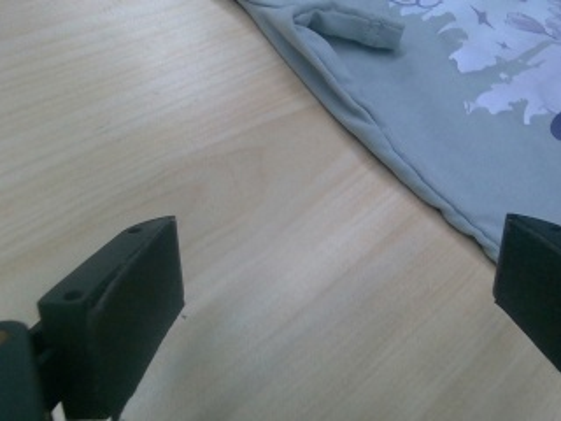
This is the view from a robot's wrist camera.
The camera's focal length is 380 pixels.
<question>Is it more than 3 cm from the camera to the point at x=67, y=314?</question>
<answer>yep</answer>
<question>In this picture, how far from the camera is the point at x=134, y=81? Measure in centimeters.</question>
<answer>I'd estimate 17.6 cm.</answer>
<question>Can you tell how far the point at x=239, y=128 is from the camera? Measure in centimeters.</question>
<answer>Approximately 16.4 cm.</answer>
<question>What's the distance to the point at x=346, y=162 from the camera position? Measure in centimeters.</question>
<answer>Its depth is about 15.7 cm.</answer>
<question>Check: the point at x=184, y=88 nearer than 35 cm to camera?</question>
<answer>yep</answer>
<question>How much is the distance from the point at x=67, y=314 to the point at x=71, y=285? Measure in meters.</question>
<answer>Close to 0.007 m.</answer>
